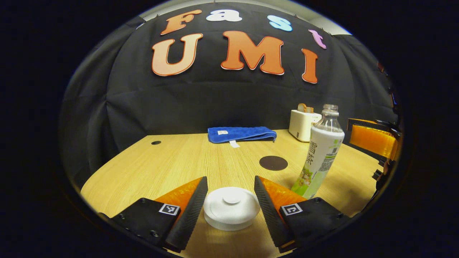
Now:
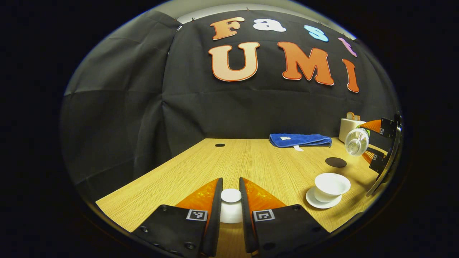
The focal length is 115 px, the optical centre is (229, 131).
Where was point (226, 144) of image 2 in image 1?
[162, 141]
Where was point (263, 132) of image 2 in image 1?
[203, 126]
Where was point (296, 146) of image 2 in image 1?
[232, 141]
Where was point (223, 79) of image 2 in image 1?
[160, 73]
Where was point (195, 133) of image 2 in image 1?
[137, 131]
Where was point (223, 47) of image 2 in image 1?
[166, 42]
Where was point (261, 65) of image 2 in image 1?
[199, 57]
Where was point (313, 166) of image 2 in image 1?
[241, 167]
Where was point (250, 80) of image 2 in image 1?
[186, 73]
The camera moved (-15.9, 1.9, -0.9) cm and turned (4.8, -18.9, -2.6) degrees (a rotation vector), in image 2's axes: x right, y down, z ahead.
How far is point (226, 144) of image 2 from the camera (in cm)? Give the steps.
In image 1: (162, 141)
Lens distortion: too large to triangulate
Depth by eye: about 64.7 cm
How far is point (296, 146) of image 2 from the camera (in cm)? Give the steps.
In image 1: (232, 141)
Lens distortion: too large to triangulate
Depth by eye: about 51.8 cm
